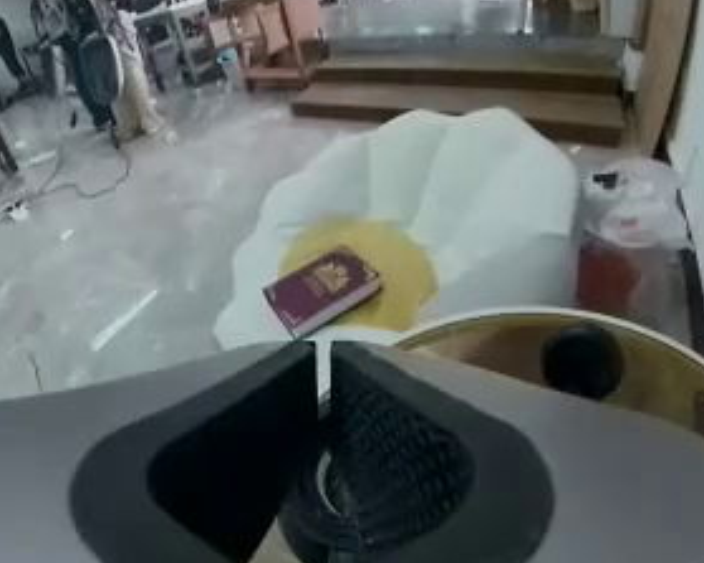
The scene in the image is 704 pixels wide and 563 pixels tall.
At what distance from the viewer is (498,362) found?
0.544 m

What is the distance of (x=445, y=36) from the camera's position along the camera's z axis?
1.980 m

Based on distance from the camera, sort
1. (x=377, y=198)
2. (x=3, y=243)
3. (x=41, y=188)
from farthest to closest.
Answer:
(x=41, y=188)
(x=3, y=243)
(x=377, y=198)

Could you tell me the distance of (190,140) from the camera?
7.171 feet

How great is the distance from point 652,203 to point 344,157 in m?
0.819

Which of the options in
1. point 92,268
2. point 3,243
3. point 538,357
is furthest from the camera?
point 3,243

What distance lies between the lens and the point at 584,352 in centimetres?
39.4

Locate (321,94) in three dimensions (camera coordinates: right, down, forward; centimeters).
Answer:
(-17.3, -109.8, 207.9)

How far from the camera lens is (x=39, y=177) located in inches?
88.09

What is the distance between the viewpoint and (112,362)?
112.8 cm

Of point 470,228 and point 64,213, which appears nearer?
point 470,228

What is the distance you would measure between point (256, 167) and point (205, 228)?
18.26 inches

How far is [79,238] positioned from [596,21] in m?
3.175

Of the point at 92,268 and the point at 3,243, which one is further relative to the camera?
the point at 3,243

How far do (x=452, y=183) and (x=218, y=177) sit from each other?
4.332 feet

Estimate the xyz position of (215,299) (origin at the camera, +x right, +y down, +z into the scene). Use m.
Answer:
(-0.447, 0.072, 1.255)

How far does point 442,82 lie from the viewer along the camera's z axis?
1.856 metres

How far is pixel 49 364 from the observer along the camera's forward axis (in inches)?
44.59

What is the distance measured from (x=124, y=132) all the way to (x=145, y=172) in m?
0.769

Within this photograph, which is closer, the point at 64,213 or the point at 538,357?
the point at 538,357

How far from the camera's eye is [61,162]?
2.356 meters

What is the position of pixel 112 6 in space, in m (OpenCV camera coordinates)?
(-1.577, -1.687, 1.758)

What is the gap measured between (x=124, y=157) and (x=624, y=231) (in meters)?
2.637
